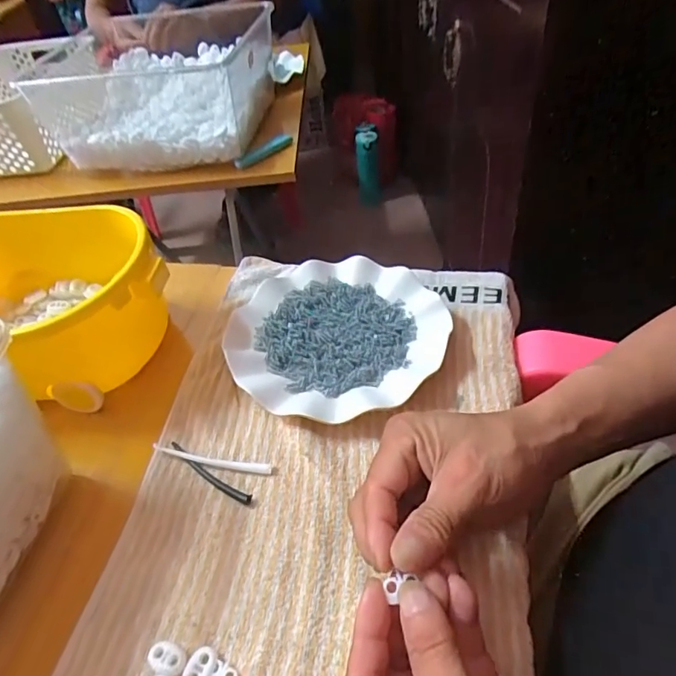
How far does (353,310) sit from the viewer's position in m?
0.453

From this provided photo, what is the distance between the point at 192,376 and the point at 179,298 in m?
0.119

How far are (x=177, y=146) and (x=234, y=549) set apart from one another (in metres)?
0.555

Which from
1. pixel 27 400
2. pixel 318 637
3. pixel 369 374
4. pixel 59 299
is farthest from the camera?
pixel 59 299

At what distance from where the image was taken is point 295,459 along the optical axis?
366mm

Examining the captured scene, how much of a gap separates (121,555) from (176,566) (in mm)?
39

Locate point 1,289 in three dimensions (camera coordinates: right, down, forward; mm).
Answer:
(-336, -48, 498)

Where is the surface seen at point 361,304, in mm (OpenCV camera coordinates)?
(21, -31, 455)

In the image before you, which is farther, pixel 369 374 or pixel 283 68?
pixel 283 68

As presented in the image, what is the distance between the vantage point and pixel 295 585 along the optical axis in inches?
12.06

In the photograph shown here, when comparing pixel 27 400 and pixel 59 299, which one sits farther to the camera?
pixel 59 299

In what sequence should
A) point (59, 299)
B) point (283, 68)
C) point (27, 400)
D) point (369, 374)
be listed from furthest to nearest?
point (283, 68), point (59, 299), point (369, 374), point (27, 400)

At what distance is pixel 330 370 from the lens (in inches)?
16.09

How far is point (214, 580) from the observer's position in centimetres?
31.3

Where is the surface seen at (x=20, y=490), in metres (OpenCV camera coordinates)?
(-0.205, 0.098, 0.322)

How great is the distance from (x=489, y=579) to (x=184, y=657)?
0.181 m

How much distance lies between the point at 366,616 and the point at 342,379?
7.59 inches

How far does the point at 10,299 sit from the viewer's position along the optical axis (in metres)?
0.505

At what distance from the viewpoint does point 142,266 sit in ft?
1.281

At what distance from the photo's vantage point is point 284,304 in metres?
0.460

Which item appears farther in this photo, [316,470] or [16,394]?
[316,470]

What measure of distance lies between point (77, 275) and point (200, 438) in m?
0.242

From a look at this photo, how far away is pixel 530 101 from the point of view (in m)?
1.073
